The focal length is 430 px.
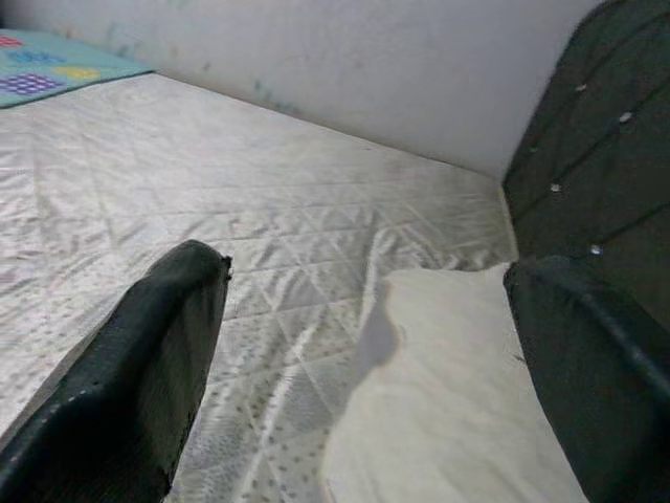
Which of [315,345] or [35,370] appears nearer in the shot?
[35,370]

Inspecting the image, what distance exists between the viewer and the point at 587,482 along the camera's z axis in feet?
0.244

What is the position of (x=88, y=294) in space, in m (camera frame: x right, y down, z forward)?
(-0.359, 0.067, 0.618)

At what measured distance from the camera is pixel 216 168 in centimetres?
101.5

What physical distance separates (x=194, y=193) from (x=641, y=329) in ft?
3.000

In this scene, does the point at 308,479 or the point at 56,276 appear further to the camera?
the point at 56,276

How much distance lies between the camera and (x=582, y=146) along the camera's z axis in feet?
2.715

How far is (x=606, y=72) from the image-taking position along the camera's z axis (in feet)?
2.716

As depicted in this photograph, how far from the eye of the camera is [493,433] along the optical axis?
37.3 cm

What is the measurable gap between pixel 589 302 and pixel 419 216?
97.9cm

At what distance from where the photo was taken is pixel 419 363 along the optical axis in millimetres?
454

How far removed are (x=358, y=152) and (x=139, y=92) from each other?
2.276 ft

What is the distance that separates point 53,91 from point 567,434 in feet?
4.713

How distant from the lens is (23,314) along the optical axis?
0.568 m

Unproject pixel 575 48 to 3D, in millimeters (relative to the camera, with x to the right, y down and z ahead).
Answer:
(586, -490, 1050)

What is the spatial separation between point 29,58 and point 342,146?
1002 mm

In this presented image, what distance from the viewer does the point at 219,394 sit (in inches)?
21.09

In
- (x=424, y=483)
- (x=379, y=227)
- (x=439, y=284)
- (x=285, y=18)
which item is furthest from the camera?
(x=285, y=18)

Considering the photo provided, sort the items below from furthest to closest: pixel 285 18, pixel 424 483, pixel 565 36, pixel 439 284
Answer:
pixel 285 18
pixel 565 36
pixel 439 284
pixel 424 483

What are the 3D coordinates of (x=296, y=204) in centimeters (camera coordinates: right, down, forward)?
(-8.8, -9.6, 95.5)

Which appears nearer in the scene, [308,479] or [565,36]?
[308,479]

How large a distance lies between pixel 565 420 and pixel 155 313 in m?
0.075

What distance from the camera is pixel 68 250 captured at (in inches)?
26.85
